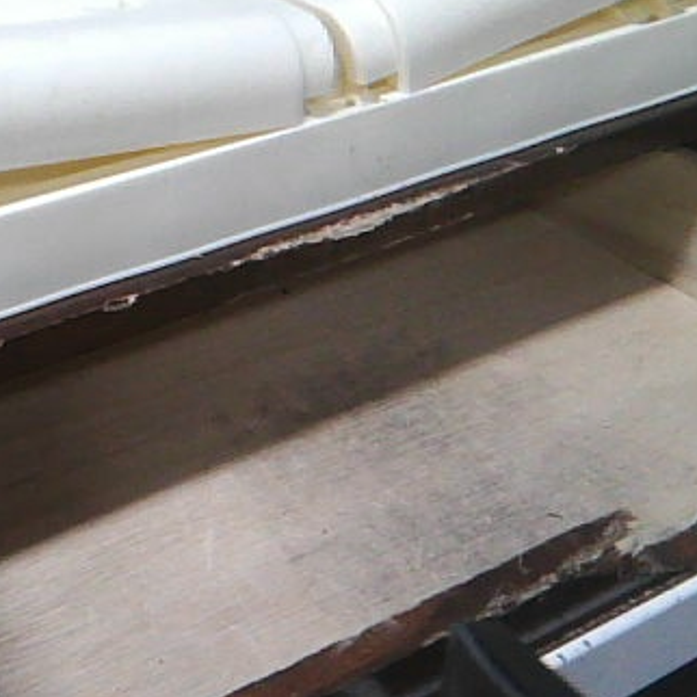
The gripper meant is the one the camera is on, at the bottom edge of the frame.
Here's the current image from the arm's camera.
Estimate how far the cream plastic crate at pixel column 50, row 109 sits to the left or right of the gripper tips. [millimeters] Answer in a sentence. Taken left-right from the claw, the cream plastic crate at pixel column 50, row 109 is located 32 mm left.
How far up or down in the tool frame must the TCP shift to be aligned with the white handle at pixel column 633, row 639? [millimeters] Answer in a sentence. In the gripper's frame, the vertical correction needed to align with the white handle at pixel column 633, row 639 is 55 mm down.
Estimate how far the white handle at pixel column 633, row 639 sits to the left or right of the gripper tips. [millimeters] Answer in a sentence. Taken left-right from the claw, the white handle at pixel column 633, row 639 is located 91 mm right.
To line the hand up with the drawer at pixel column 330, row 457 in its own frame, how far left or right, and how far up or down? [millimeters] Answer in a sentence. To line the gripper up with the drawer at pixel column 330, row 457 in its own frame, it should move 45 mm right and 69 mm down.
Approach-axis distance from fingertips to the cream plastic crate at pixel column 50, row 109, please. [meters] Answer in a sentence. Along where the gripper points, the separation between its tips and the cream plastic crate at pixel column 50, row 109 is 0.158 m.
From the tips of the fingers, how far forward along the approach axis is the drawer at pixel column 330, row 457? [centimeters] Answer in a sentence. The drawer at pixel column 330, row 457 lies ahead of the gripper tips, along the gripper axis, by 21.7 cm.
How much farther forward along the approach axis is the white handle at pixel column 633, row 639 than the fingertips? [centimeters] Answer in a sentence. The fingertips would draw even with the white handle at pixel column 633, row 639 after a forward move of 9.2 cm.
